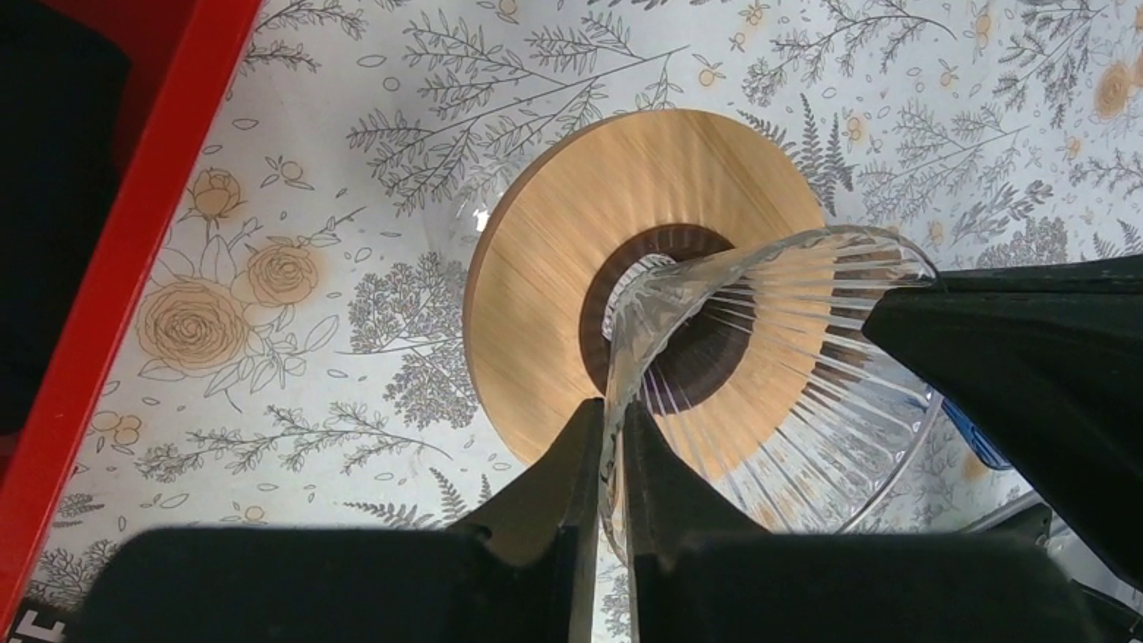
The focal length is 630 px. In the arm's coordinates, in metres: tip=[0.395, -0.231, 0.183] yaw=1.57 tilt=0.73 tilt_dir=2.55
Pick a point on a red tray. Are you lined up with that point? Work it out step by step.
Red tray: at (179, 59)
Going straight down, the gripper lands at: (567, 369)
Gap right in the image ≈ -0.087 m
Gap up in the image ≈ 0.083 m
Image right, in the arm's axes = (cos(yaw), sin(yaw)) = (cos(1.57), sin(1.57)) = (0.001, 1.000)
Image up, in the arm's axes = (-sin(yaw), cos(yaw)) = (-1.000, 0.001)
Move = gap right × image right + gap up × image up = -0.087 × (0.001, 1.000) + 0.083 × (-1.000, 0.001) = (-0.083, -0.087) m
Goal = tip + move = (0.395, -0.231) + (-0.083, -0.087) = (0.312, -0.318) m
Length of the move = √((-0.083)² + (-0.087)²) = 0.120 m
Lined up (within 0.02 m)? 0.120 ≥ 0.02, so no
